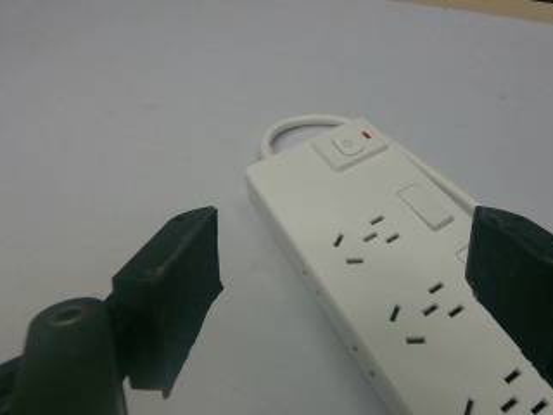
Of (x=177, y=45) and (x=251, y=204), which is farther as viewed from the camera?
(x=177, y=45)

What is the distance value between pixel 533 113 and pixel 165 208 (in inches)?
10.70

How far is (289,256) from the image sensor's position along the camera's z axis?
20.3 cm

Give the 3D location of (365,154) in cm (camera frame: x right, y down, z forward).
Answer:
(5.2, -3.1, 21.6)

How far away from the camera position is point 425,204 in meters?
0.193

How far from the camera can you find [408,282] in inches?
6.66

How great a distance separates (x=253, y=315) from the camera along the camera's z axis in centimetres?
19.3

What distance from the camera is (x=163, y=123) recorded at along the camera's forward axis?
11.34 inches

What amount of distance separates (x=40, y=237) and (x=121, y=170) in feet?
0.205

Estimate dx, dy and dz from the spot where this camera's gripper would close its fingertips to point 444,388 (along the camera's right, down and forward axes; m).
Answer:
(0.048, 0.065, 0.031)

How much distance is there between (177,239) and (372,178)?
0.148m

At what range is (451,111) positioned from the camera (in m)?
0.272

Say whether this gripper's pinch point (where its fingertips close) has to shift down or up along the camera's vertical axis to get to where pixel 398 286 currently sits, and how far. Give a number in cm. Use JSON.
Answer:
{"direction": "down", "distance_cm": 3.0}

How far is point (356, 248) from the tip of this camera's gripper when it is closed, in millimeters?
75

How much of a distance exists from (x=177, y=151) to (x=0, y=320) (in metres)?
0.137

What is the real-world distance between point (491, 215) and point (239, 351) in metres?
0.136

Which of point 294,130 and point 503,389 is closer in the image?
point 503,389

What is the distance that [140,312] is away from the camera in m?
0.070

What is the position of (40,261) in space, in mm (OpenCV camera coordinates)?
(-133, 31, 223)

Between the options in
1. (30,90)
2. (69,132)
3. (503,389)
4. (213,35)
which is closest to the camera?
(503,389)

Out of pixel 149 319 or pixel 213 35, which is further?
pixel 213 35

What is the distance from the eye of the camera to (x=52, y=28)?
38.9 cm

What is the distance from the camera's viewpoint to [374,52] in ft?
1.065

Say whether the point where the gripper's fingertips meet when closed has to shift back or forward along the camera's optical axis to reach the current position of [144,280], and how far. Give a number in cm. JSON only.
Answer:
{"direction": "back", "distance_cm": 4.3}

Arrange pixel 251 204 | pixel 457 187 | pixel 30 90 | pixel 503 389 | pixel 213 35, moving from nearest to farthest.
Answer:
pixel 503 389
pixel 457 187
pixel 251 204
pixel 30 90
pixel 213 35

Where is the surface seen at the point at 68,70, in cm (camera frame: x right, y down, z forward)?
(-18.1, -12.0, 34.3)

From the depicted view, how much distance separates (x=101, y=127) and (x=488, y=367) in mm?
290
